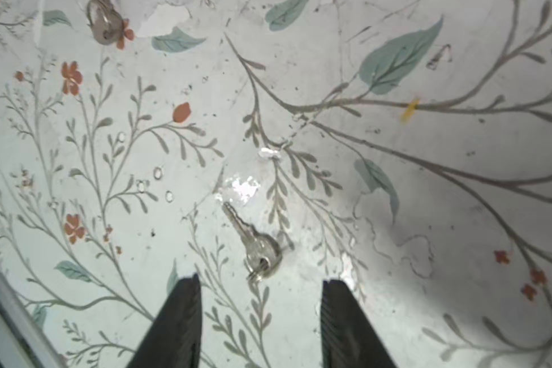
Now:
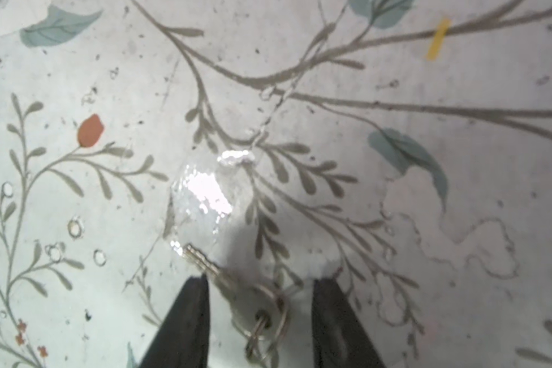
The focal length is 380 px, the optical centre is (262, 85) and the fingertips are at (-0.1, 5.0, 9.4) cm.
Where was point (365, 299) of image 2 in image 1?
[332, 268]
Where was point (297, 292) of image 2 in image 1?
[289, 252]
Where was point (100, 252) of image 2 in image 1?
[170, 193]
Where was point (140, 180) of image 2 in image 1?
[206, 152]
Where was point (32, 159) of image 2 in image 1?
[141, 121]
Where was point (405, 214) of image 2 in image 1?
[368, 218]
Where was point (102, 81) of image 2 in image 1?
[196, 83]
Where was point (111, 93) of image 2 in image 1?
[200, 91]
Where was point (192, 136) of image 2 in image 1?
[244, 132]
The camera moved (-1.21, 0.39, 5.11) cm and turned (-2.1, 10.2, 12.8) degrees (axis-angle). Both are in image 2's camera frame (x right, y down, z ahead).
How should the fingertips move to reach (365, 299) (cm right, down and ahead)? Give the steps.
Same point in image 1: (332, 268)
Lens distortion: small
With the camera's turn undone = (332, 268) rotated by (2.1, -10.2, -12.8) degrees = (299, 235)
Parallax in x = 299 − 365 = -66 px
Pixels from centre = 299 − 262 = 37 px
Depth = (focal length × move right − pixels from centre × move ahead) ÷ parallax = (380 × (-1.21) − 37 × 5.11) ÷ (-66) = (-459.8 − 189.07) ÷ (-66) = -648.87 ÷ (-66) = 9.8 cm
Right of the camera ≈ 2.7 cm
Down from the camera ≈ 5.2 cm
From the fingertips = (right, down, depth) − fingertips = (2.7, 5.2, 9.8) − (-0.1, 5.0, 9.4) = (2.8, 0.2, 0.4) cm
Between the fingers? maybe
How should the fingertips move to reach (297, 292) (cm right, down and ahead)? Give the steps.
Same point in image 1: (289, 252)
Lens distortion: small
With the camera's turn undone = (289, 252) rotated by (2.1, -10.2, -12.8) degrees = (256, 232)
Parallax in y = 232 − 292 = -60 px
Pixels from centre = 232 − 85 = 147 px
Depth = (focal length × move down − pixels from centre × move ahead) ÷ parallax = (380 × 0.39 − 147 × 5.11) ÷ (-60) = (148.2 − 751.17) ÷ (-60) = -602.97 ÷ (-60) = 10.0 cm
Right of the camera ≈ 0.9 cm
Down from the camera ≈ 5.1 cm
From the fingertips = (right, down, depth) − fingertips = (0.9, 5.1, 10.0) − (-0.1, 5.0, 9.4) = (1.0, 0.1, 0.6) cm
Between the fingers? maybe
